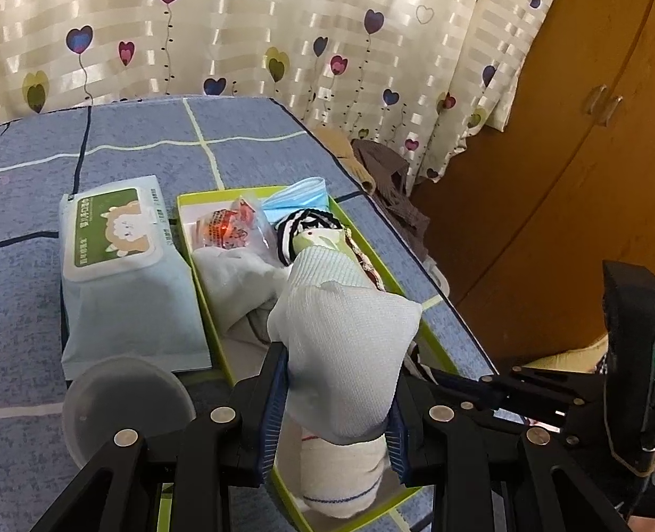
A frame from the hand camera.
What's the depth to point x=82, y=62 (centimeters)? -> 33.1
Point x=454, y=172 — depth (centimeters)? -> 97.6
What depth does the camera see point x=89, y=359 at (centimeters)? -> 14.3
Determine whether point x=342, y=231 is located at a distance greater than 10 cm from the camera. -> yes
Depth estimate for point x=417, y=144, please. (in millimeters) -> 900
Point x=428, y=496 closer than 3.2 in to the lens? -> no
